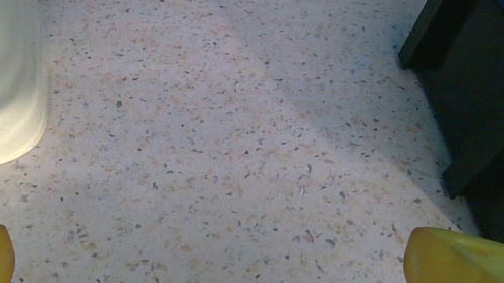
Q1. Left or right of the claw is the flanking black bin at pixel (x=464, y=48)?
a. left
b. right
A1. b

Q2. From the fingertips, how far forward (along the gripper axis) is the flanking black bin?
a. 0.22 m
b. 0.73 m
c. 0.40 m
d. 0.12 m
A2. d

